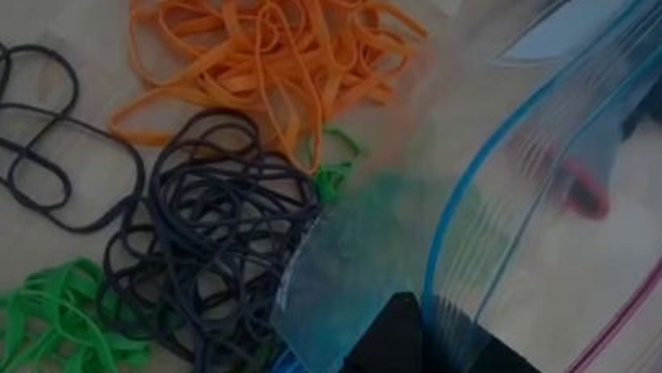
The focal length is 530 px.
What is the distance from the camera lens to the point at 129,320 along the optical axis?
0.218 meters

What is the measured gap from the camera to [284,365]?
0.230 meters

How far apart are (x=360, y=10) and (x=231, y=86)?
9.2cm

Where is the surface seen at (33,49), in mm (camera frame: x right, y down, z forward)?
(-126, -58, 233)

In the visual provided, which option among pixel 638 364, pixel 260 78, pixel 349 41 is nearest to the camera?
pixel 260 78

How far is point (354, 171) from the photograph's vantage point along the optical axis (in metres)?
0.283

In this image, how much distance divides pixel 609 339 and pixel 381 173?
20.2cm

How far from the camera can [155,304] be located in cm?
22.3

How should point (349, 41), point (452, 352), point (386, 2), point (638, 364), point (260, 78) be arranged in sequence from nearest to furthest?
1. point (452, 352)
2. point (260, 78)
3. point (349, 41)
4. point (386, 2)
5. point (638, 364)

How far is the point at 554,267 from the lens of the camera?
0.329m

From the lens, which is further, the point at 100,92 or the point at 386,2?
the point at 386,2

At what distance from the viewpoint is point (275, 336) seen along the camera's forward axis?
241mm

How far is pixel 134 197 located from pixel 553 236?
253 millimetres

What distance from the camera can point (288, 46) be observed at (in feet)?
0.894

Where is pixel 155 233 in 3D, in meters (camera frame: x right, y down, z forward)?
(-0.076, 0.021, 0.233)

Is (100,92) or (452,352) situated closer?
(452,352)

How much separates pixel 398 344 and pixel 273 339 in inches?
6.95

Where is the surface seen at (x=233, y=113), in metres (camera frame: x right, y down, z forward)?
(-0.047, -0.035, 0.262)

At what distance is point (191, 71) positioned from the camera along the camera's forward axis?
25.2 centimetres

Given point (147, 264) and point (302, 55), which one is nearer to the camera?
point (147, 264)

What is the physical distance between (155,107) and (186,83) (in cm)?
1.9

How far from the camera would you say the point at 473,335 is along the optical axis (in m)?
0.077
